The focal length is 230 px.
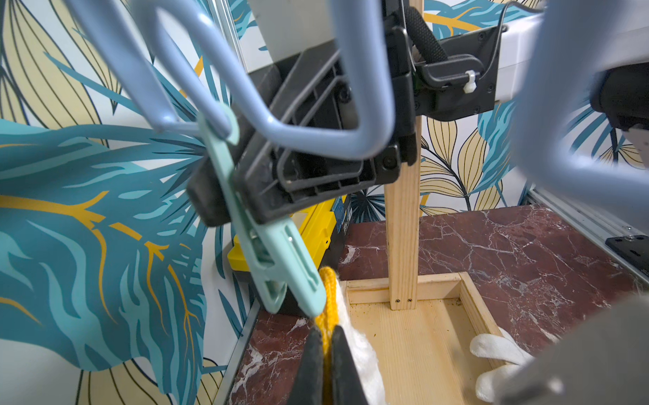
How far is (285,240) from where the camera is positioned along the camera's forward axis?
0.080 meters

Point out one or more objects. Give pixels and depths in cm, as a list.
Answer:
- mint-green clip [281, 262]: 8.0 cm

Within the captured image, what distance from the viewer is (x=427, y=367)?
35.5 cm

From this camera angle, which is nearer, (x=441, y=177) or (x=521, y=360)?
(x=521, y=360)

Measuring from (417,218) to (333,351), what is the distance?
29.7 cm

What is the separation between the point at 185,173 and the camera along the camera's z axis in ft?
1.340

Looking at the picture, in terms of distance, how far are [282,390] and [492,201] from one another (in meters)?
0.714

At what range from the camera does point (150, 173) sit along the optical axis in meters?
0.343

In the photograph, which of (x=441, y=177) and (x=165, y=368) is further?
(x=441, y=177)

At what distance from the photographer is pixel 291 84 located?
0.093 meters

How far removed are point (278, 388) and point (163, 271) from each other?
0.814 ft

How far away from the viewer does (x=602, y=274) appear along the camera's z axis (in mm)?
424

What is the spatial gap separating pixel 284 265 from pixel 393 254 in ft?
1.071

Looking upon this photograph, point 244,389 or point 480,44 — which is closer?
point 480,44

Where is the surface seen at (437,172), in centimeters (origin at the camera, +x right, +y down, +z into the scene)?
(32.4, -8.0, 66.9)

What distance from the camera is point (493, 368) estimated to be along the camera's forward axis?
0.330 m

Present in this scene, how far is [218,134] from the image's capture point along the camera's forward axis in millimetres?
66

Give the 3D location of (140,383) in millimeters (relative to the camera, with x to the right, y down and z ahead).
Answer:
(-229, 211, 293)
